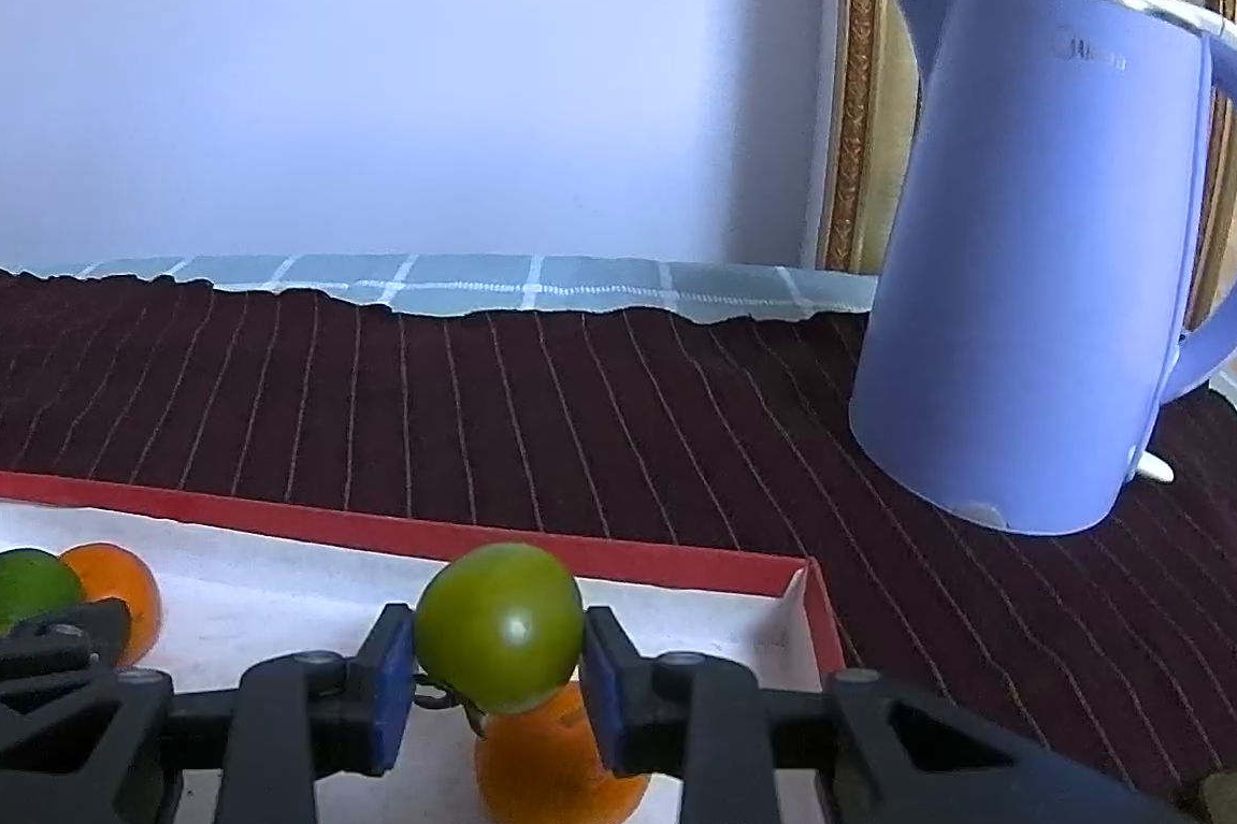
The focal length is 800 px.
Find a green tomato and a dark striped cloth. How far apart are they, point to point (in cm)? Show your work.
Green tomato: at (501, 616), depth ≈ 12.8 cm
Dark striped cloth: at (1140, 645), depth ≈ 22.5 cm
Gap across the image ≈ 24.9 cm
Depth gap = 22.5 - 12.8 = 9.7 cm
Total distance = √(gap across the image² + depth gap²) = √(24.9² + 9.7²) = 26.7 cm
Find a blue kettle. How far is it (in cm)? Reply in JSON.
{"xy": [1026, 348], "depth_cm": 26.8}
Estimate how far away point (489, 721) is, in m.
0.192
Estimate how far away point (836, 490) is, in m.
0.322
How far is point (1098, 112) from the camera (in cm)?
21.8
